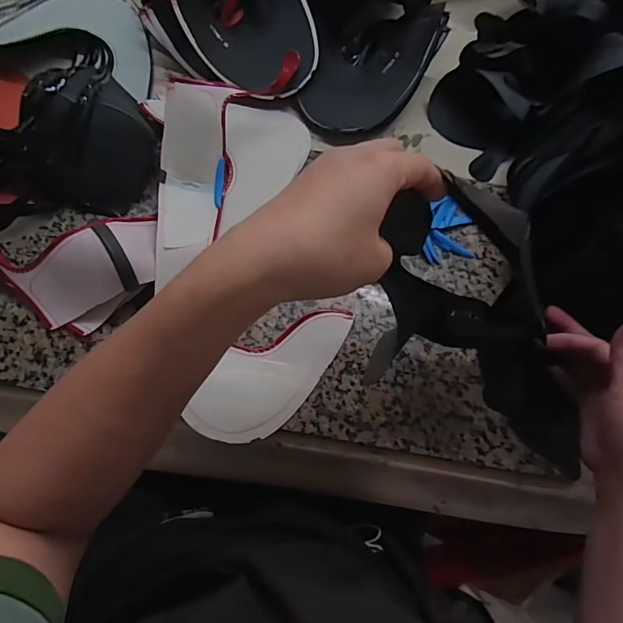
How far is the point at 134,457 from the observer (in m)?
0.233

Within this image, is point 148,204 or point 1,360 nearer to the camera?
point 1,360

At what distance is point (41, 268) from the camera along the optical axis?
36.4 cm

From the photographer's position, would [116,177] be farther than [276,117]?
No

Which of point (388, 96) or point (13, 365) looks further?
point (388, 96)

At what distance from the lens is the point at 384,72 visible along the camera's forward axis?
55.1cm

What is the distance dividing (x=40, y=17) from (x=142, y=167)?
0.260 m

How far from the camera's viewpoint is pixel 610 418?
346 mm

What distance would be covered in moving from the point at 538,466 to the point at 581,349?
12.2 centimetres

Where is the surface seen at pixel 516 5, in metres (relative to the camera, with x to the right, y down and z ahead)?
(0.263, -0.396, 0.587)

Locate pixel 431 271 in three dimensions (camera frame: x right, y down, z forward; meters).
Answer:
(0.132, -0.043, 0.480)

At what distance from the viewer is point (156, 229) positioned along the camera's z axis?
0.408 m

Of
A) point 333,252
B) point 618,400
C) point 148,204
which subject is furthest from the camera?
point 148,204

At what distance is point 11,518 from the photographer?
19.5 centimetres

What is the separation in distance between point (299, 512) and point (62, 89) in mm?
505

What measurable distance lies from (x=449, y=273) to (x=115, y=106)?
408mm

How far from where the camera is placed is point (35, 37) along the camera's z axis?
50.1 cm

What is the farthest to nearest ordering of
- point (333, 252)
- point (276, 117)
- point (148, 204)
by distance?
point (276, 117) > point (148, 204) > point (333, 252)

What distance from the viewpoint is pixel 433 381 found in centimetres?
42.9

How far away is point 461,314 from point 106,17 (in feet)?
1.886

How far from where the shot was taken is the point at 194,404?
14.74 inches

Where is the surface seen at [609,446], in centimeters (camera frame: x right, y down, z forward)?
(23.6, 11.1, 34.5)

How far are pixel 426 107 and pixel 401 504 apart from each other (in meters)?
0.508
